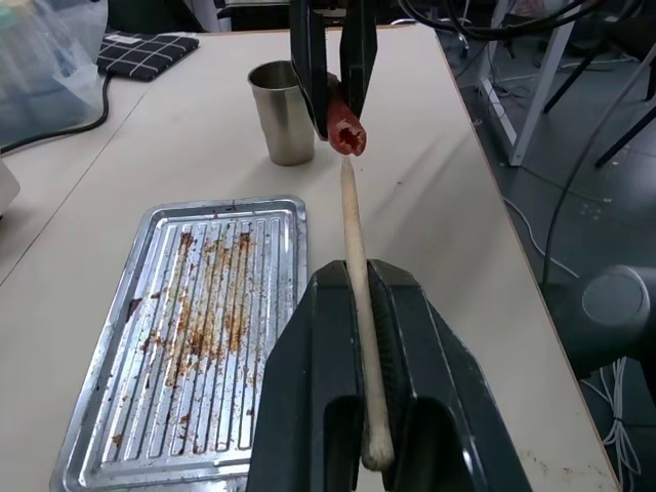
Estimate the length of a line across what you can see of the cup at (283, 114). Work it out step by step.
Real size ~ 9.8 cm
Endpoints: (269, 63), (298, 164)
Size in pixels = sqrt((298 - 269)**2 + (164 - 63)**2) = 105 px
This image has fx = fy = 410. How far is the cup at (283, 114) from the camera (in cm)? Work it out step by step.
Distance from the camera = focal length * real size / size in pixels = 410 * 9.8 / 105 = 38.3 cm
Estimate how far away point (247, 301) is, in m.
0.283
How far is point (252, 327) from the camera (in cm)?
26.8
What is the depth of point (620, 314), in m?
0.378
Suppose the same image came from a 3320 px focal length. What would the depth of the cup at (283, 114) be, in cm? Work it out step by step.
Distance from the camera = focal length * real size / size in pixels = 3320 * 9.8 / 105 = 309.9 cm
